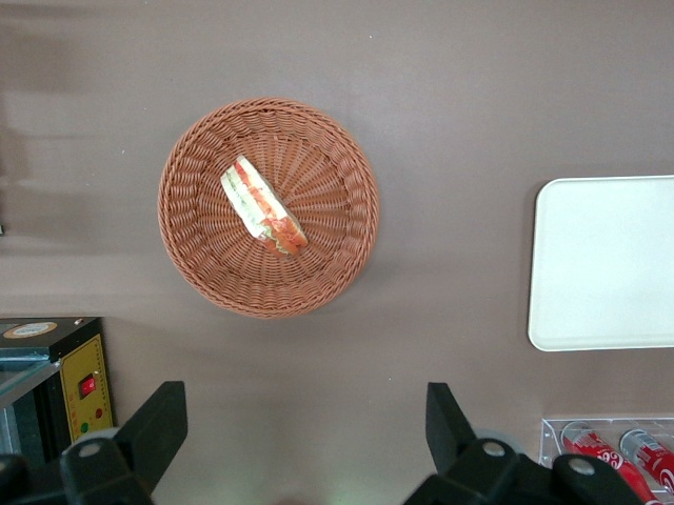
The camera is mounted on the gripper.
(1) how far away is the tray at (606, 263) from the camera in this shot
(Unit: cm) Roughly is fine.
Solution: About 61 centimeters.
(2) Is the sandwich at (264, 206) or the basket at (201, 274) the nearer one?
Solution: The sandwich.
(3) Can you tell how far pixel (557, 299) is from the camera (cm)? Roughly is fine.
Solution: About 63 centimeters.
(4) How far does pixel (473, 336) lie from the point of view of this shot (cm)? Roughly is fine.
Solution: About 64 centimeters.
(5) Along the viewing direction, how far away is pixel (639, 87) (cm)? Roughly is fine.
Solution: About 57 centimeters.
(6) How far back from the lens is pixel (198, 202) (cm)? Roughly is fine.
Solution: About 58 centimeters.
